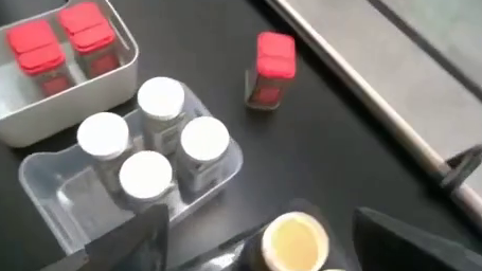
Input: Considering the red box seen at x=91, y=35 and the lid seen at x=103, y=136, which is closer to the gripper's fingertip position?
Output: lid
Input: Toward the white-lidded round spice jar seen at x=145, y=175, how far does the lid seen at x=103, y=136 need to go in each camera direction: left/right, up/down, forward/back? (in cm) Positive means left and down and forward.
Output: [-4.3, 3.8, -0.7]
